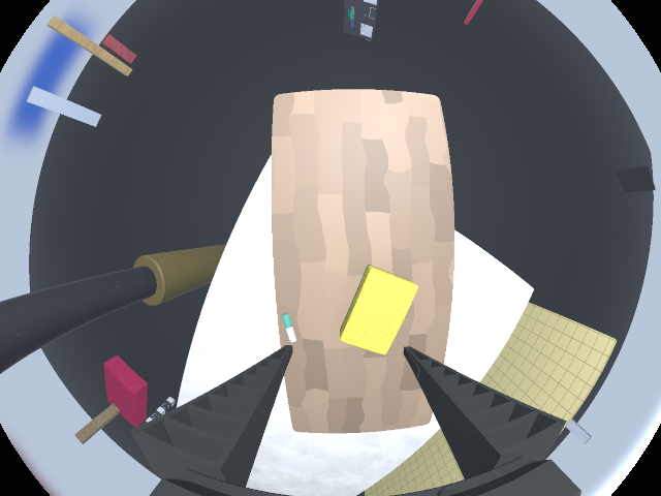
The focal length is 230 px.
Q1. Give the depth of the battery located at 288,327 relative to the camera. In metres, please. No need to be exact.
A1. Approximately 0.31 metres.

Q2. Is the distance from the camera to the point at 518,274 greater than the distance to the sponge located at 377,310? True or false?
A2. True

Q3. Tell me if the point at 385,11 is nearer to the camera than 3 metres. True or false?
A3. True

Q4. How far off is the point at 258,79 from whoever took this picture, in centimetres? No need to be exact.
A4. Close to 118 centimetres.

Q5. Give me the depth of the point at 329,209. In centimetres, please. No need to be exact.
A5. Approximately 31 centimetres.

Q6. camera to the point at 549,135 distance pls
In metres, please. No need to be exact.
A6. Looks like 1.11 metres.

